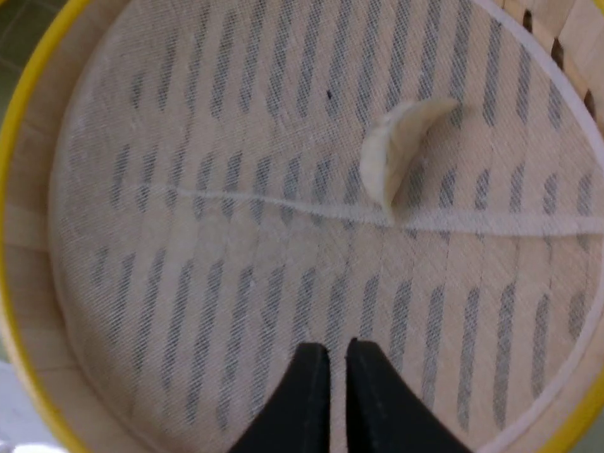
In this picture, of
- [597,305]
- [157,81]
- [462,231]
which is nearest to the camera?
[597,305]

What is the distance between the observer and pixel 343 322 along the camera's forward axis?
0.234 m

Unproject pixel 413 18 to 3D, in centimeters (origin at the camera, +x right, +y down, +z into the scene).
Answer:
(5.0, -9.4, 25.9)

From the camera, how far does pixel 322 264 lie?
0.242 m

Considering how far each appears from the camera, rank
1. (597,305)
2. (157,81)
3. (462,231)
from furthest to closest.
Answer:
(157,81)
(462,231)
(597,305)

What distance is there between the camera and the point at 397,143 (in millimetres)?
246

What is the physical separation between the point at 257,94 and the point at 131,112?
0.185 feet

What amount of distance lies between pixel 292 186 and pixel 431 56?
8.4 cm

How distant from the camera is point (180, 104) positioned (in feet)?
0.868

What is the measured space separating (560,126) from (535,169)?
2.1 centimetres

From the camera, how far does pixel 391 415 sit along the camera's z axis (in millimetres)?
84

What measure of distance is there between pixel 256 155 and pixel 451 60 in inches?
3.77

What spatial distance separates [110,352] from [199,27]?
148mm

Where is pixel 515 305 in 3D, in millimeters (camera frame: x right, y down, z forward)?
(83, 31, 222)

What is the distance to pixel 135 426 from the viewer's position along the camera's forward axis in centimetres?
22.5

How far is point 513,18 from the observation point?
0.252 metres

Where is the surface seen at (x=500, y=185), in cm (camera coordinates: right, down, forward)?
(8.2, -1.7, 23.5)

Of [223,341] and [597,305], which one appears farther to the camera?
[223,341]

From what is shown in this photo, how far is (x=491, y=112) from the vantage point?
24.5 cm

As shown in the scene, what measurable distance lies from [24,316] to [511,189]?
19.6 cm

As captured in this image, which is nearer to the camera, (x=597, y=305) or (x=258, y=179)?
(x=597, y=305)

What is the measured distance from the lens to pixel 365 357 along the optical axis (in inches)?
4.10

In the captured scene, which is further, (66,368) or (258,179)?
(258,179)
